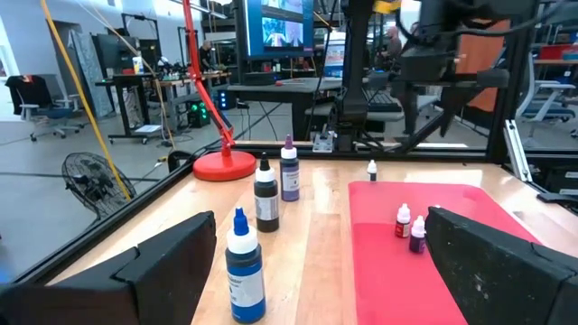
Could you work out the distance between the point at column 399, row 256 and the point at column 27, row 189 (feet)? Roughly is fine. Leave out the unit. 11
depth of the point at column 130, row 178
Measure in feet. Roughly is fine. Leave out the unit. 8
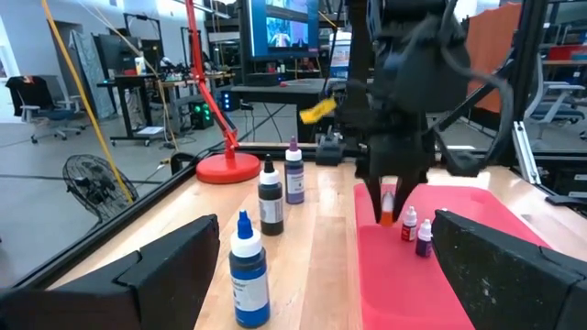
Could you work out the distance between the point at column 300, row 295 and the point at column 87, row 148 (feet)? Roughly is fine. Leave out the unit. 14
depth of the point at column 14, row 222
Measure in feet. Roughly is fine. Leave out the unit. 7
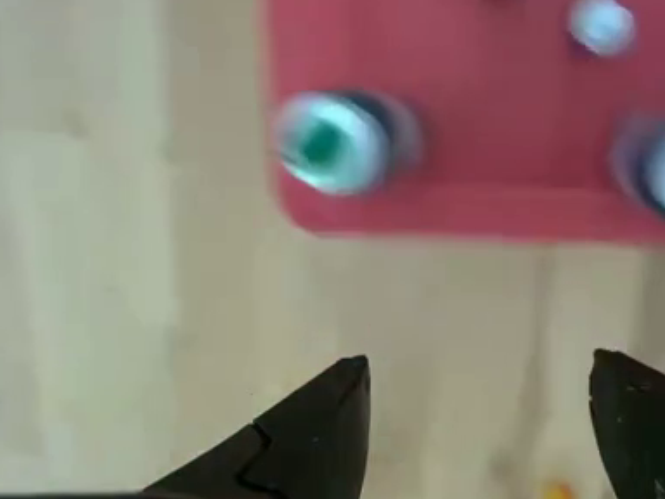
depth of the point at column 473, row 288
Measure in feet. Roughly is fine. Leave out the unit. 1
